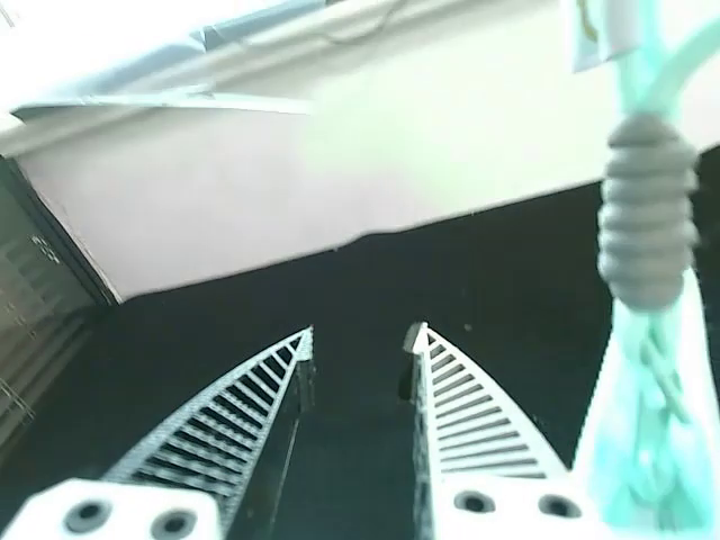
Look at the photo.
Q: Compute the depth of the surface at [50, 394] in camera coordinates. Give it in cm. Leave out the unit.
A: 52.8
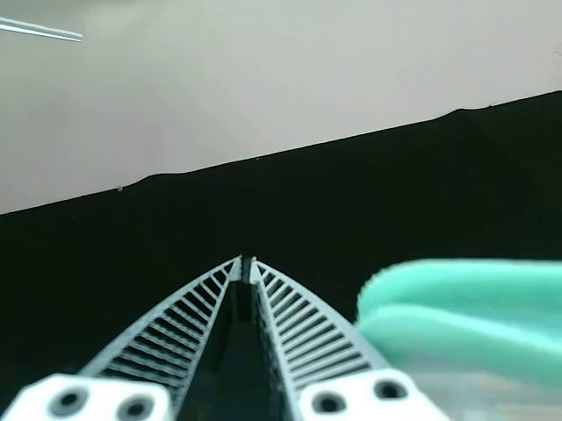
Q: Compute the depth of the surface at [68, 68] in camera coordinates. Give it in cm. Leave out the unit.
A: 40.6
